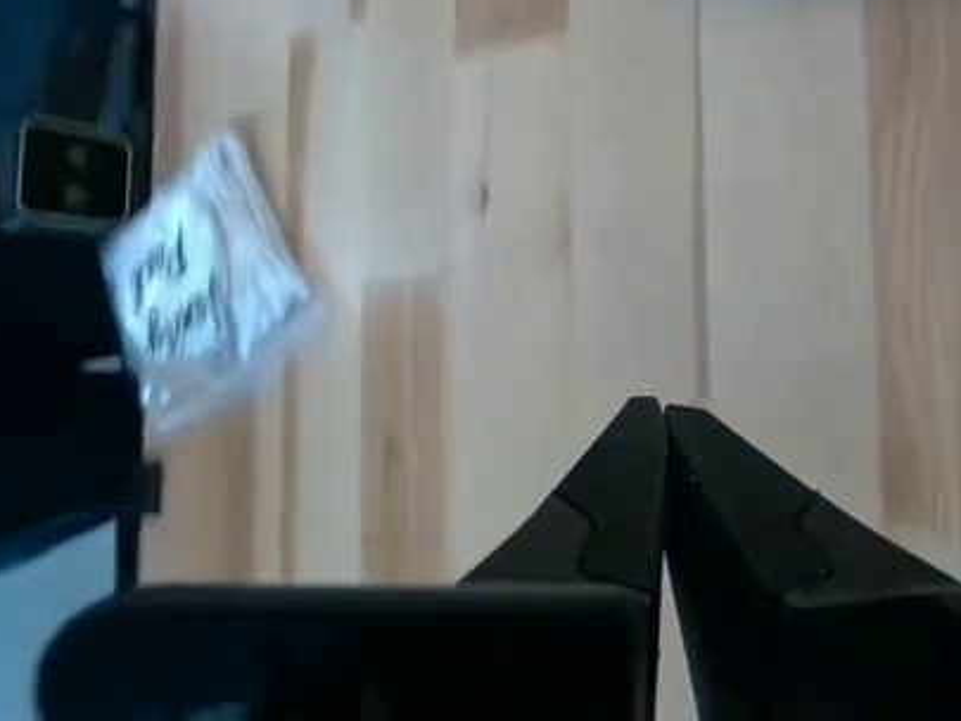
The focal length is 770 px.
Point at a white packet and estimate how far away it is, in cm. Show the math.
Pixel: (207, 307)
Opposite edges: (156, 200), (247, 391)
Size in the image = sqrt((247 - 156)^2 + (391 - 200)^2) = 212 px
Real size ≈ 8.3 cm
Depth = focal length * real size / size in the image = 770 * 8.3 / 212 = 30.1 cm
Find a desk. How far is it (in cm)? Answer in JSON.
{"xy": [898, 224], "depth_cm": 18.5}
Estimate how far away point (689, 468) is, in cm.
8.3
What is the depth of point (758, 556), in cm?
6.4
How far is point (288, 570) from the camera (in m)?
0.290
